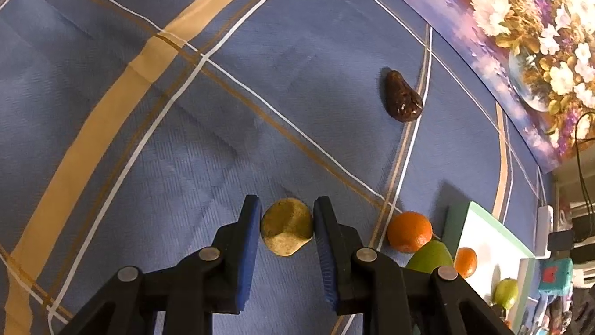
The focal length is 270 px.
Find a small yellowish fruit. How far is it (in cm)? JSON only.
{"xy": [286, 226], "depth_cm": 10.6}
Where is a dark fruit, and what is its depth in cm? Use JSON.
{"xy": [401, 96], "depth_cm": 23.0}
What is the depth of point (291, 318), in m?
0.155
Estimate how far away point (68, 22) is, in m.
0.153
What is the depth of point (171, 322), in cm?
4.6
